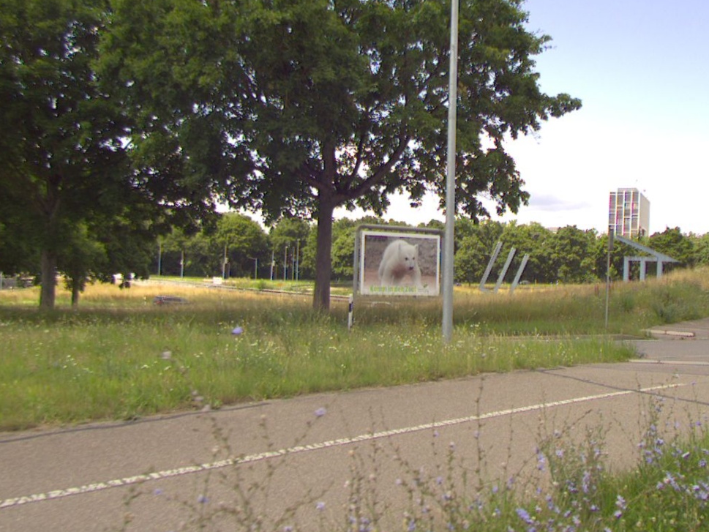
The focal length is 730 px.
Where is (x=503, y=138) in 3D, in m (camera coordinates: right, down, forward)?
(4.98, -4.10, 24.13)

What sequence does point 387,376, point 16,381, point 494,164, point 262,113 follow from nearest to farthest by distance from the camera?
point 16,381, point 387,376, point 262,113, point 494,164

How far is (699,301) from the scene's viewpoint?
25.0m

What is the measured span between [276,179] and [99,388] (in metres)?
18.0

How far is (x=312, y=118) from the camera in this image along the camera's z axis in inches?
735

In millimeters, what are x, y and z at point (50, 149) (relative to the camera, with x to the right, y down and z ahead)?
(-10800, -3993, 26322)

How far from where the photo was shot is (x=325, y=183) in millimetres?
23866

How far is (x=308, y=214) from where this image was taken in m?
23.1

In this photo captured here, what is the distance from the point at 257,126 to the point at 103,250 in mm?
43621

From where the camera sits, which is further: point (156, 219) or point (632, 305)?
point (156, 219)

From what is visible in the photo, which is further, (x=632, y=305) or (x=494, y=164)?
(x=632, y=305)

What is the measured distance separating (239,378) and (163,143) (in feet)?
57.6

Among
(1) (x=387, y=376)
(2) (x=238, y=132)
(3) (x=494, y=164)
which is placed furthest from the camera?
(2) (x=238, y=132)

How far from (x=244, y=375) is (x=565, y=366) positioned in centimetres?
432

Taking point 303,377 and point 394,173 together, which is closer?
point 303,377

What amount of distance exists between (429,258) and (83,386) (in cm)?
5577

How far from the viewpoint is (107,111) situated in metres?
23.7

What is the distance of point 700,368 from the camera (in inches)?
389

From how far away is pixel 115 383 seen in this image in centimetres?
660

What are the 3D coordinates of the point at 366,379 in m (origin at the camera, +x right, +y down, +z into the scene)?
(0.13, 1.14, 7.54)

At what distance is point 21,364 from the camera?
26.3ft

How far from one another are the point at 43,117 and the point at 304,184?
874 centimetres

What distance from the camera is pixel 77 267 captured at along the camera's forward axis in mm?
55363
